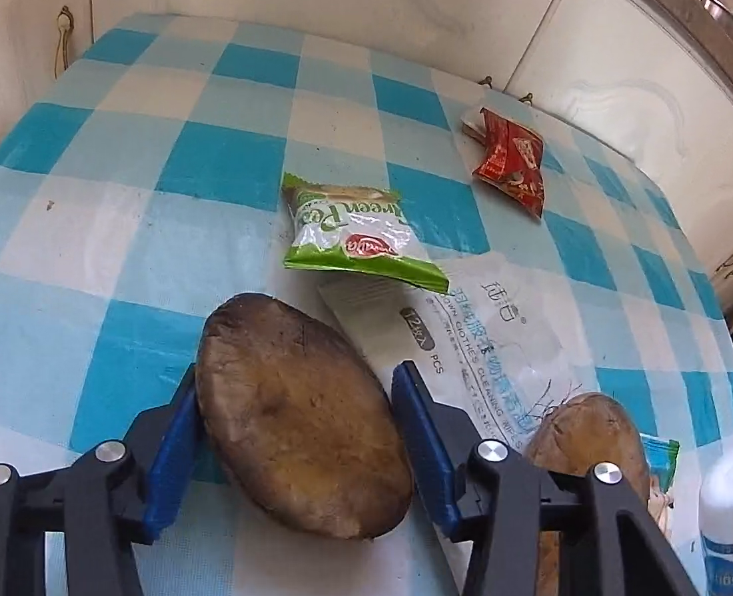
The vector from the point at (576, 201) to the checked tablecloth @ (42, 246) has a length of 33.4 cm.
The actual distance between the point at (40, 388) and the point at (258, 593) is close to 9.4 cm.
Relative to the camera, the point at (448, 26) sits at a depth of 29.5 cm.
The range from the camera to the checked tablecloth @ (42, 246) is 12.2 cm.
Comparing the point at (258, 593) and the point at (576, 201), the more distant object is the point at (576, 201).
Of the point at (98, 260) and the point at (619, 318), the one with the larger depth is the point at (619, 318).
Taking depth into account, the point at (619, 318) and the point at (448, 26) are 27.0 cm apart.
